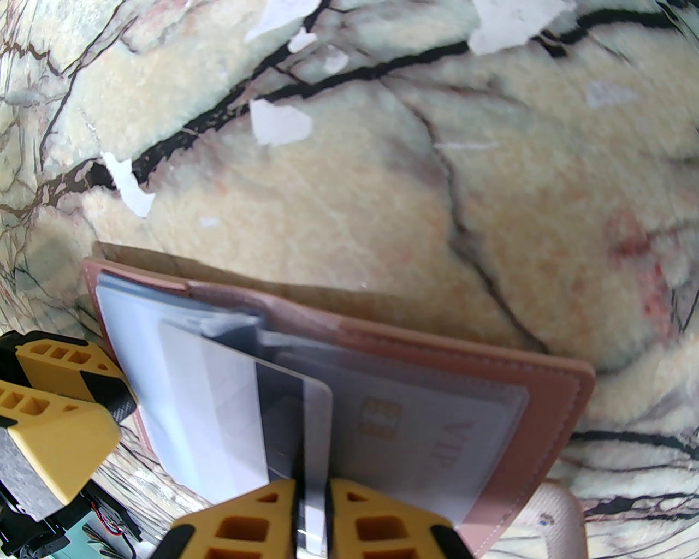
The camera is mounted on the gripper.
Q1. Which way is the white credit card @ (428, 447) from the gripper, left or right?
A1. right

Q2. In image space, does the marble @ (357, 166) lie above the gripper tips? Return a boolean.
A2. True

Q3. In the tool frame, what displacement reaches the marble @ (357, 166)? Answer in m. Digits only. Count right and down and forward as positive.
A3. (0.006, -0.073, 0.015)

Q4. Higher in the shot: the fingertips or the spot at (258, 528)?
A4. The fingertips

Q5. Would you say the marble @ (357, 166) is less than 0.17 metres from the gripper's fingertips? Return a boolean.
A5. True

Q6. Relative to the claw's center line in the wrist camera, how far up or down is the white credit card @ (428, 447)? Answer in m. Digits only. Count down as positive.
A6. -0.015

